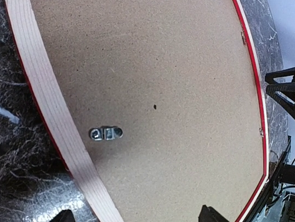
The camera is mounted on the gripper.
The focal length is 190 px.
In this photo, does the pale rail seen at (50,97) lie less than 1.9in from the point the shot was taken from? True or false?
False.
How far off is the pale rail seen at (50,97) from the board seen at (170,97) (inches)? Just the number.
4.1
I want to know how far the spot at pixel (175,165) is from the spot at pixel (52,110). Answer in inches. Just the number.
4.7
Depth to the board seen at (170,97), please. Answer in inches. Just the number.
6.7
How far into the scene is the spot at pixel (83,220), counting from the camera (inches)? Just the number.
4.9
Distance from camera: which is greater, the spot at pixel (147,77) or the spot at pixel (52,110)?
spot at pixel (147,77)
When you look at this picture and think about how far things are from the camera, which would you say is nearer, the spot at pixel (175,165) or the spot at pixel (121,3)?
spot at pixel (121,3)
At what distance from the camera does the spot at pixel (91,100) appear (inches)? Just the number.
4.9
